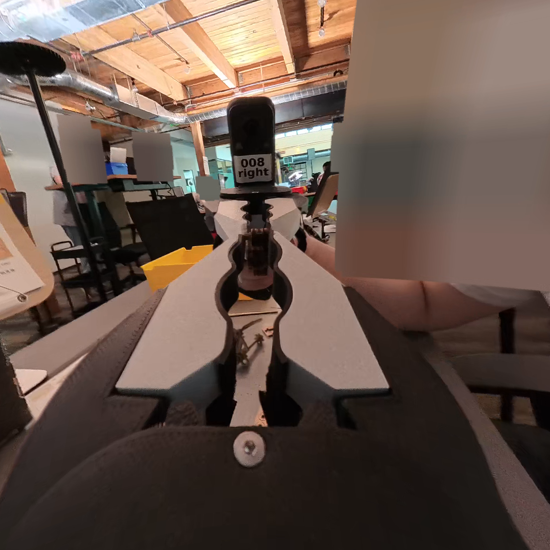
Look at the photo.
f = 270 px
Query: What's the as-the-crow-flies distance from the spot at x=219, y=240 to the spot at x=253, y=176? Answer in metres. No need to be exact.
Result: 0.09 metres
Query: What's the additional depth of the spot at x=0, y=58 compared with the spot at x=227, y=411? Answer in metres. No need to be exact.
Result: 1.06 metres
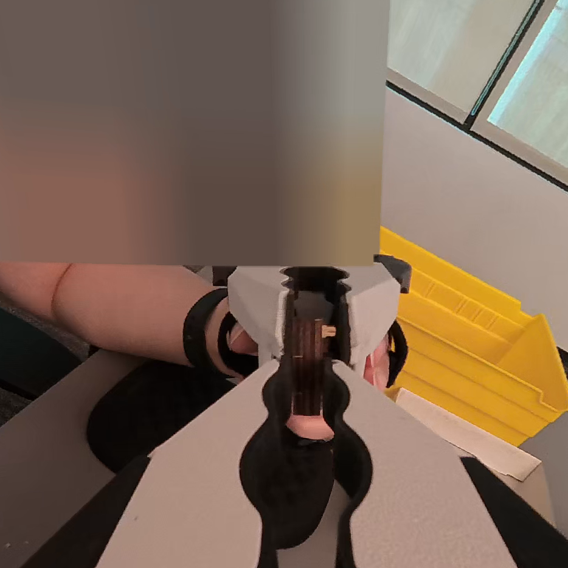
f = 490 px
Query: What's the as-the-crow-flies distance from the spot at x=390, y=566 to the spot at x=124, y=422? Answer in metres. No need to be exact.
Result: 0.31 metres
